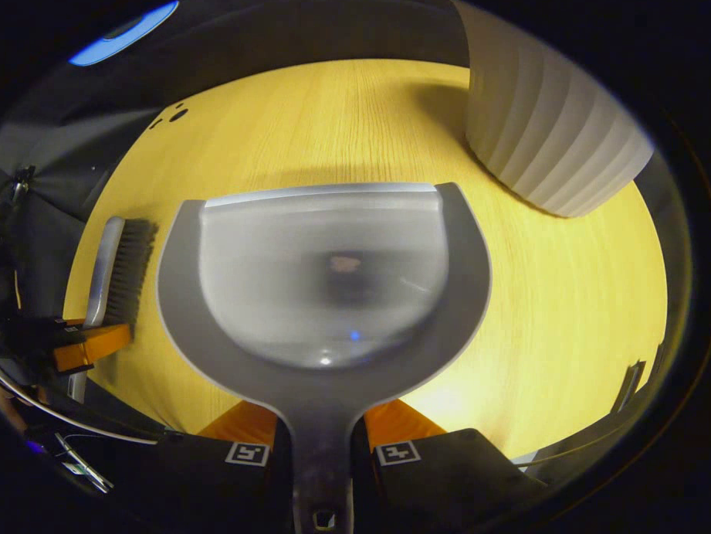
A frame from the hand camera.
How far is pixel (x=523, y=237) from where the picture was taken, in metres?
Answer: Approximately 0.198 m.
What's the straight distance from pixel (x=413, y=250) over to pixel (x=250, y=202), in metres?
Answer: 0.124 m or so.
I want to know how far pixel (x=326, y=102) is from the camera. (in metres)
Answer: Somewhere near 0.260 m.
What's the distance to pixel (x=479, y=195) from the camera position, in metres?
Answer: Pixel (x=479, y=195) sits about 0.212 m away.
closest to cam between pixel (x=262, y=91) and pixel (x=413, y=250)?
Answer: Closer: pixel (x=413, y=250)
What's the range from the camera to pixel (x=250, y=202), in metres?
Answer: 0.164 m, roughly.
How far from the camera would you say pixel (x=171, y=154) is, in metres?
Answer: Depth: 0.244 m.
